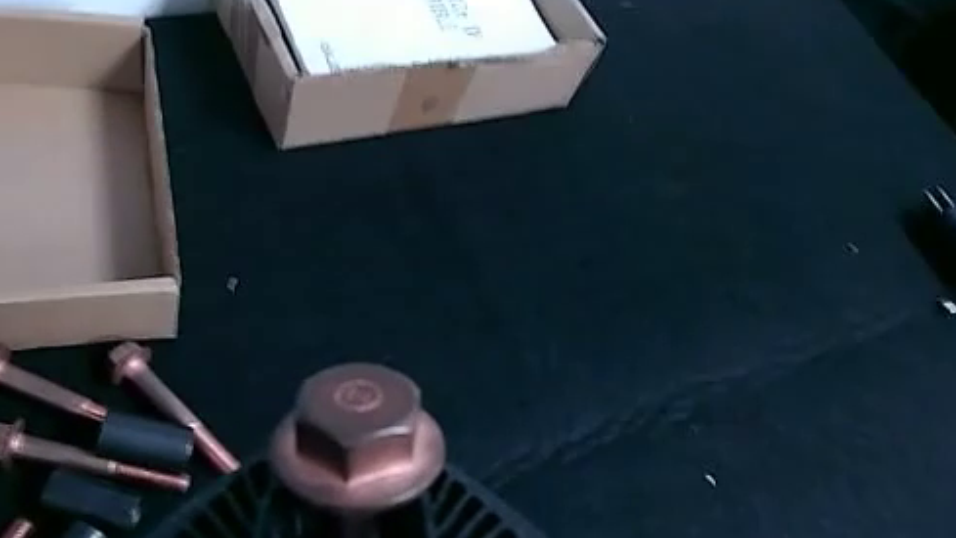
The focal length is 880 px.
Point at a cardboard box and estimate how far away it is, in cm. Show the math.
Location: (354, 104)
Edges: (229, 36), (593, 19)
Size in pixels = √((593 − 229)² + (36 − 19)²) = 364 px
True size ≈ 19.7 cm
Depth = focal length × true size / size in pixels = 880 × 19.7 / 364 = 47.6 cm
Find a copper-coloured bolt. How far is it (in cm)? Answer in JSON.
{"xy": [130, 358], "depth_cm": 34.9}
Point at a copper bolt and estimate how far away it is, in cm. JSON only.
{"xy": [8, 443], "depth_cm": 32.1}
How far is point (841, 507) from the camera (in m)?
0.431
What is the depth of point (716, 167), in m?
0.531
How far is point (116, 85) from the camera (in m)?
0.416
